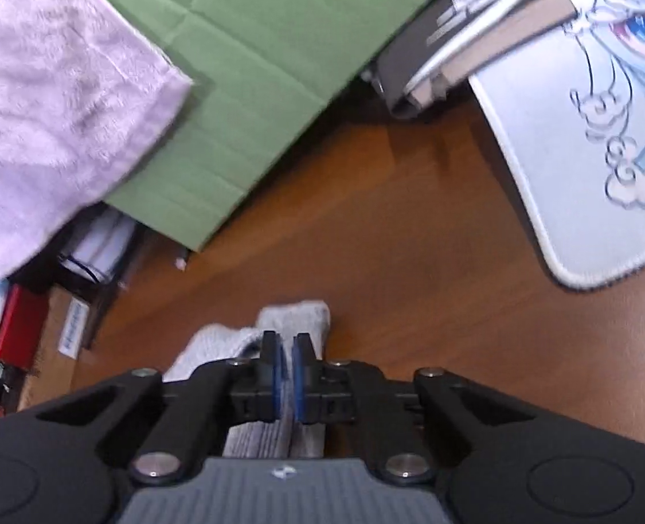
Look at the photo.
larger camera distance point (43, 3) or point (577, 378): Point (43, 3)
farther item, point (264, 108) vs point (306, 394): Point (264, 108)
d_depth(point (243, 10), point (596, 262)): 6.2 centimetres
